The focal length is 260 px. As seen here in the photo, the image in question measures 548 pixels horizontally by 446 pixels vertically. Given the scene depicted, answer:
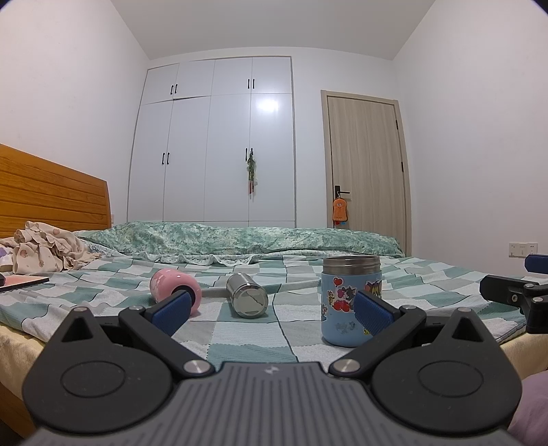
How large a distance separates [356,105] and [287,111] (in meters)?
0.74

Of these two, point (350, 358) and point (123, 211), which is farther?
point (123, 211)

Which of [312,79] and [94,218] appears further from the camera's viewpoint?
[312,79]

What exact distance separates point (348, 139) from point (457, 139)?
1110 millimetres

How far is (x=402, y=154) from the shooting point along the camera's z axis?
238.9 centimetres

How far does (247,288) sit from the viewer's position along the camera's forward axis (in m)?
0.42

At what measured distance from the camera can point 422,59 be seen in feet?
5.84

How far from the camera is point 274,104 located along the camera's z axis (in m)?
2.37

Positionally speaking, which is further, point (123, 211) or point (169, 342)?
point (123, 211)

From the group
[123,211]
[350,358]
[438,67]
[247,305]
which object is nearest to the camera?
[350,358]

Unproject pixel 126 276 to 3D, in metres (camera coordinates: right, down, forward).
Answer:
(-0.480, 0.156, 0.736)

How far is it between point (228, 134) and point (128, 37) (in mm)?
1604

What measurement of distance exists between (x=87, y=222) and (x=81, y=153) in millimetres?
548

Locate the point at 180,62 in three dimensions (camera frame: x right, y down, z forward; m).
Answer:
(-1.059, -1.912, 2.363)

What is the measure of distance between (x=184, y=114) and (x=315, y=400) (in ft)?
9.08

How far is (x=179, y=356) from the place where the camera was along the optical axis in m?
0.07

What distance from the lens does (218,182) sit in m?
2.35

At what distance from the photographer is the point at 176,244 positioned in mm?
1223

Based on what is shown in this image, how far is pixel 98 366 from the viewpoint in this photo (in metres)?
0.05

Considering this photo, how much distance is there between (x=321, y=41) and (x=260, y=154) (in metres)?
1.53

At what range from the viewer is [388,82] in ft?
7.88

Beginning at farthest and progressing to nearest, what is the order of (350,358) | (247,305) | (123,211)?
(123,211), (247,305), (350,358)

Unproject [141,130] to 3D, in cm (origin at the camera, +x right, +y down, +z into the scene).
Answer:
(-139.8, -104.5, 235.4)
